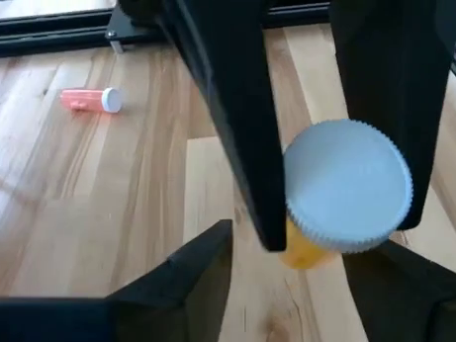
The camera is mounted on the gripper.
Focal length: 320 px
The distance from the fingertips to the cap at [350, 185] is 4.7 cm.
